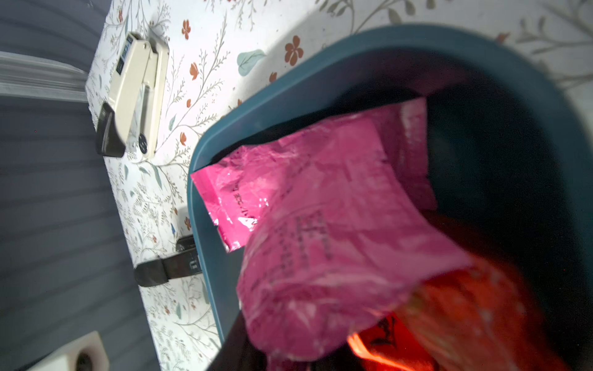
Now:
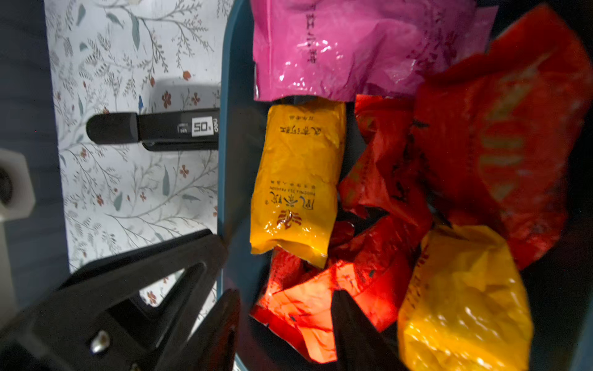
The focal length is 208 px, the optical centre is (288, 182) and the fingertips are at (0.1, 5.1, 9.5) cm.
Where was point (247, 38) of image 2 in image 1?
[203, 207]
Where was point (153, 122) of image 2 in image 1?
[173, 263]
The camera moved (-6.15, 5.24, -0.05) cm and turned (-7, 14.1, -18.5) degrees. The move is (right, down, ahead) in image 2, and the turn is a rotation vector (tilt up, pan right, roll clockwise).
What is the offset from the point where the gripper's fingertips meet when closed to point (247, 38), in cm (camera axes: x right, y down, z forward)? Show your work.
Match in image 1: (203, 207)
Lens distortion: small
With the camera's turn undone = (203, 207) rotated by (7, -14.1, 18.5) degrees = (136, 142)
Disparity in x = 136 - 247 = -111 px
Pixels from centre = 136 - 288 = -152 px
Depth = (focal length · move right - pixels from centre · move ahead) / disparity = (208 · (-6.15) - (-152) · (-0.05)) / (-111) = (-1279.2 - 7.6) / (-111) = -1286.8 / (-111) = 11.6 cm
Right of the camera ≈ -2.2 cm
Down from the camera ≈ -7.5 cm
From the fingertips = (right, down, depth) - fingertips = (-2.2, -7.5, 11.6) - (0.1, 5.1, 9.5) = (-2.3, -12.6, 2.1) cm
Between the fingers? no
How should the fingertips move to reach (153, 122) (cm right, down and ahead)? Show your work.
Match in image 1: (173, 263)
Lens distortion: small
With the camera's turn undone = (173, 263) rotated by (7, -14.1, 18.5) degrees = (79, 193)
Disparity in x = 79 - 153 = -74 px
Pixels from centre = 79 - 288 = -209 px
Depth = (focal length · move right - pixels from centre · move ahead) / disparity = (208 · (-6.15) - (-209) · (-0.05)) / (-74) = (-1279.2 - 10.45) / (-74) = -1289.65 / (-74) = 17.4 cm
Right of the camera ≈ -11.3 cm
Down from the camera ≈ -4.7 cm
From the fingertips = (right, down, depth) - fingertips = (-11.3, -4.7, 17.4) - (0.1, 5.1, 9.5) = (-11.4, -9.8, 7.9) cm
Between the fingers? no
